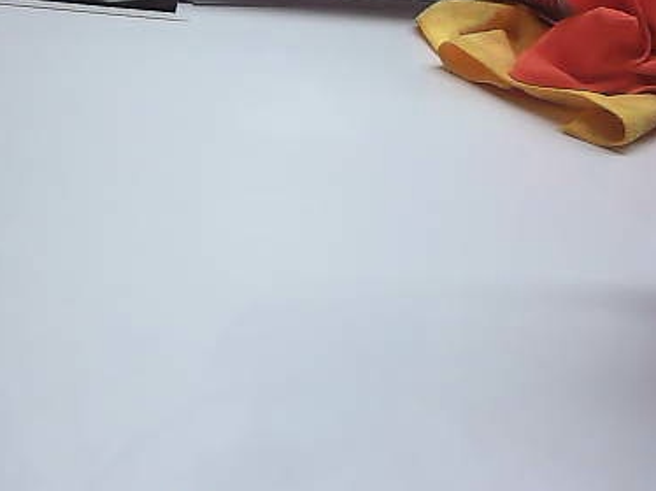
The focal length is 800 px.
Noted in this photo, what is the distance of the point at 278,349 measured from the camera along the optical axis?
1.109ft

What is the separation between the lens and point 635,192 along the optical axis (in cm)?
50.4

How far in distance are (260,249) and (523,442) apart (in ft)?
0.498

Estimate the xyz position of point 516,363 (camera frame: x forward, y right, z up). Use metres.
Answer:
(0.355, 0.080, -0.050)

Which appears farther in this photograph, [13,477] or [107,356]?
[107,356]

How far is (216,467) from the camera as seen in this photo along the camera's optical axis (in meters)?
0.284

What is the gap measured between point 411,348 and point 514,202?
0.157 meters

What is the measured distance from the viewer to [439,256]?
414 millimetres

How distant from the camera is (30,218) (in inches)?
15.30

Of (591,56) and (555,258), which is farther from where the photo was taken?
(591,56)

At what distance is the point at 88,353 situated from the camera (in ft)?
1.046

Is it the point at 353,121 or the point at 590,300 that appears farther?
the point at 353,121

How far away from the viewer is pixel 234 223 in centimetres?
41.3

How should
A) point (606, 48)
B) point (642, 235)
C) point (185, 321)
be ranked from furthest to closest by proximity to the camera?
point (606, 48)
point (642, 235)
point (185, 321)

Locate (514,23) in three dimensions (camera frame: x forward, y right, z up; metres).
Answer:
(0.677, 0.156, 0.186)

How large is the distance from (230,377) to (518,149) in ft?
0.957

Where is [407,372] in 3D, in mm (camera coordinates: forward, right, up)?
(339, 33, -52)

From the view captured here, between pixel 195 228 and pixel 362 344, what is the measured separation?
0.362 ft

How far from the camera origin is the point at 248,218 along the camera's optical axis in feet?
1.372

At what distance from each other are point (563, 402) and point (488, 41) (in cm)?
38.8

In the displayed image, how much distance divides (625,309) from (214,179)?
22.0cm

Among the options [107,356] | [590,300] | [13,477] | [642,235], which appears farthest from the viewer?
[642,235]

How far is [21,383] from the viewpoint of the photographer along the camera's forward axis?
0.984ft
